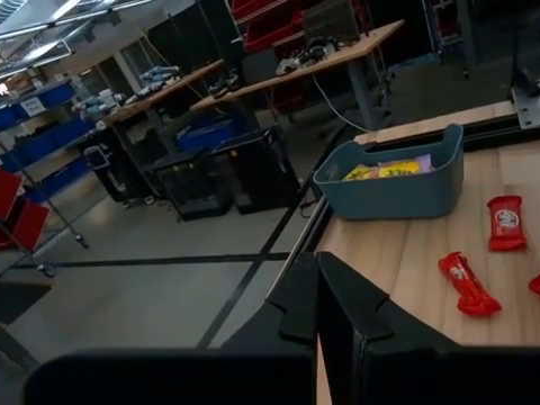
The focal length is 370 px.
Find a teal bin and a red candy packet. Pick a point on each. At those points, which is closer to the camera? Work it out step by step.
Teal bin: at (417, 196), depth ≈ 47.3 cm
Red candy packet: at (507, 240), depth ≈ 39.4 cm
Depths: 39.4 < 47.3
Closer: red candy packet
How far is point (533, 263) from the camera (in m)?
0.365
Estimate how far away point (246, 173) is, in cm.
258.8
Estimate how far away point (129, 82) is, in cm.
488.1
